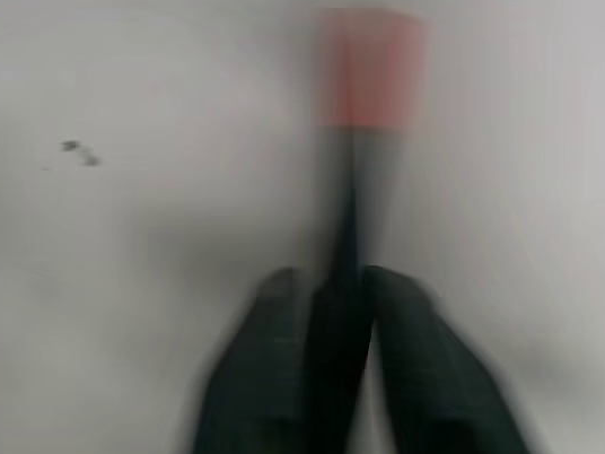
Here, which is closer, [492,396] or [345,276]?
[492,396]

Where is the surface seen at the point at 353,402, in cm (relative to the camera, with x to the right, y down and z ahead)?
(1.0, 3.5, 8.7)

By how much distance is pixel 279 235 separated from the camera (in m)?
0.103

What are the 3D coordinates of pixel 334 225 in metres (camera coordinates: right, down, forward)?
(0.007, 0.000, 0.101)

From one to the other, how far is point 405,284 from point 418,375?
0.021 m

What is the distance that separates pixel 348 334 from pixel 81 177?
7.7 centimetres

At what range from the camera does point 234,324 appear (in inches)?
3.69

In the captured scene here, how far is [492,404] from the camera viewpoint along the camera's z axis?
2.53 inches

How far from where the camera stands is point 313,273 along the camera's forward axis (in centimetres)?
9.7

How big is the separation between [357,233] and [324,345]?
26 mm

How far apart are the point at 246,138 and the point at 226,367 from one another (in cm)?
6.2

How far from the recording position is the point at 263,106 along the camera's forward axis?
0.112 metres

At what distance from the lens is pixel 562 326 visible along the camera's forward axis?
0.100 meters

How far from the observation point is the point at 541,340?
0.098m

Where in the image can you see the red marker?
(370, 73)

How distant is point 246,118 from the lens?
4.42 inches

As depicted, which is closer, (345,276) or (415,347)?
(415,347)
